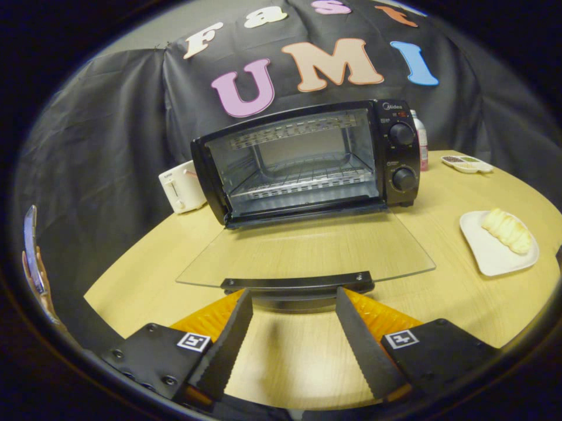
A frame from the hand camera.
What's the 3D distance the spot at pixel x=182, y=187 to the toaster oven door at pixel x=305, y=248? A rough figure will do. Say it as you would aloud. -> Forty-six centimetres
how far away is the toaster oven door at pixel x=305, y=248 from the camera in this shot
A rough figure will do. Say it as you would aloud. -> Twenty-seven centimetres
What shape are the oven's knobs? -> Round
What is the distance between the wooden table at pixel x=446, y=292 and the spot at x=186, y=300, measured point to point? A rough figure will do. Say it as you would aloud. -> Thirty-three centimetres
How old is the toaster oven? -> I can't tell its age from the photo.
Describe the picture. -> A gripper faces an open black toaster oven on a light wooden table, with a white plate of food to the right and colorful letters on a black cloth behind.
